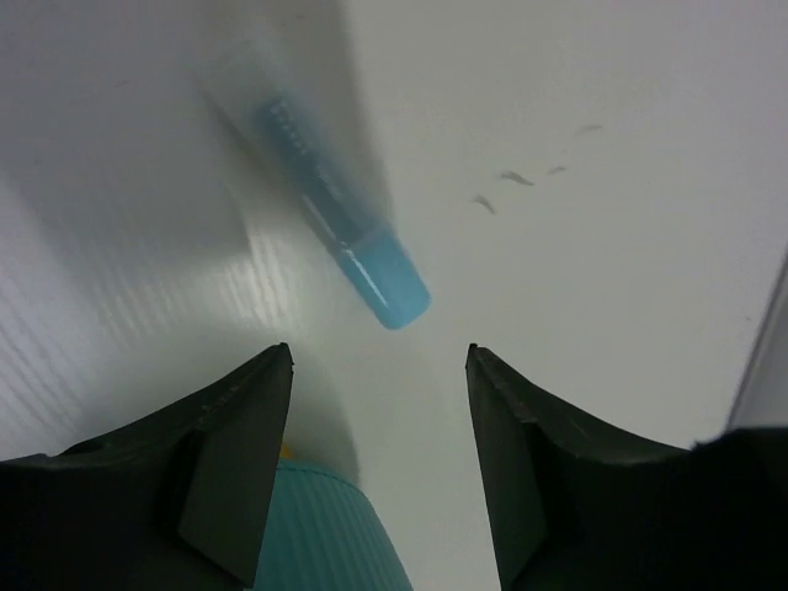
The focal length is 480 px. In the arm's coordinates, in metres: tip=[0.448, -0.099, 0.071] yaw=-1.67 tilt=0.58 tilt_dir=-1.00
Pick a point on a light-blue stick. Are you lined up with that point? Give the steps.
Light-blue stick: pixel (351, 241)
Where the gripper would land: (315, 279)
Gap right in the picture ≈ 0.010 m
Gap up in the picture ≈ 0.020 m
Picture right, in the arm's axes = (cos(yaw), sin(yaw)) = (cos(-1.67), sin(-1.67)) = (-0.099, -0.995)
Picture up, in the arm's axes = (-sin(yaw), cos(yaw)) = (0.995, -0.099)
Move = gap right × picture right + gap up × picture up = 0.010 × (-0.099, -0.995) + 0.020 × (0.995, -0.099) = (0.019, -0.012) m
New position = tip + move = (0.448, -0.099) + (0.019, -0.012) = (0.467, -0.111) m
Distance to move = √(0.019² + (-0.012)²) = 0.022 m
Lined up (within 0.02 m)? 0.022 ≥ 0.02, so no
